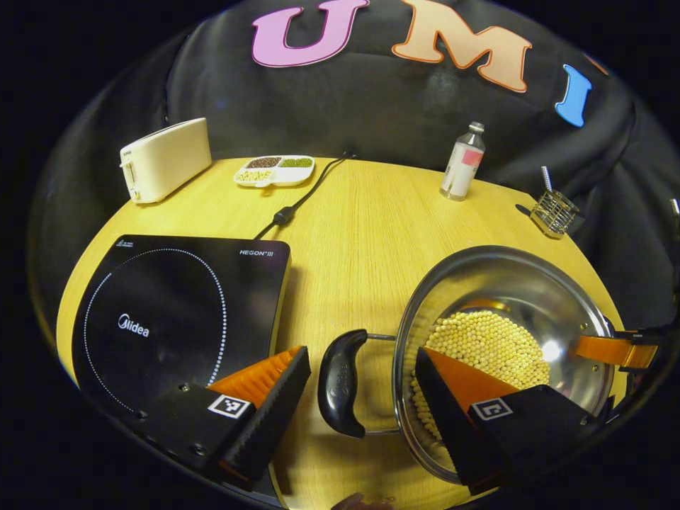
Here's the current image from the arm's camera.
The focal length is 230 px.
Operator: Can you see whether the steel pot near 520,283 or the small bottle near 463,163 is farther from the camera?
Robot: the small bottle
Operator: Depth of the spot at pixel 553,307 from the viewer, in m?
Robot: 0.166 meters
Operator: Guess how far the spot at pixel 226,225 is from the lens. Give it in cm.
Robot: 31.4 centimeters
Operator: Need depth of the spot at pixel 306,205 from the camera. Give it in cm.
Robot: 36.1 centimeters
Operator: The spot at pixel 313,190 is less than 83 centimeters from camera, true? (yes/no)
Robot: yes
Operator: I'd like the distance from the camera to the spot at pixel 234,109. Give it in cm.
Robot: 44.4 centimeters
